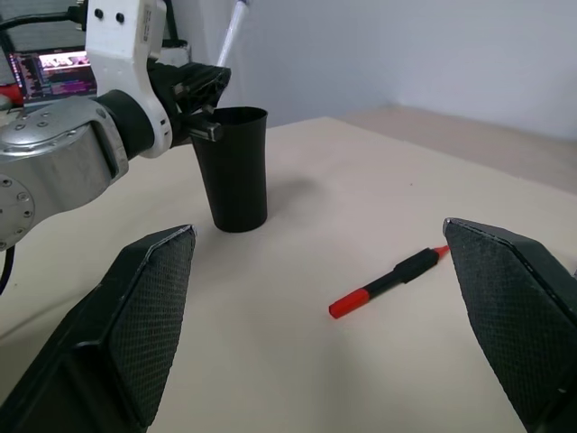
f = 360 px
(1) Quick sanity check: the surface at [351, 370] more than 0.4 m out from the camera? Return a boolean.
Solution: false
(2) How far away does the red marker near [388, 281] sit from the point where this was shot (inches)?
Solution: About 11 in.
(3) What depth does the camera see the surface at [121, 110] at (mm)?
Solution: 236 mm or so.
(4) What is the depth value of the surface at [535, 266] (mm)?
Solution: Estimated at 67 mm.
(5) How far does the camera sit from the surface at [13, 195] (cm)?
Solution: About 19 cm from the camera.
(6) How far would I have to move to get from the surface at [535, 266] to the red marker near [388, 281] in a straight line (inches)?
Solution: Somewhere around 8 in.
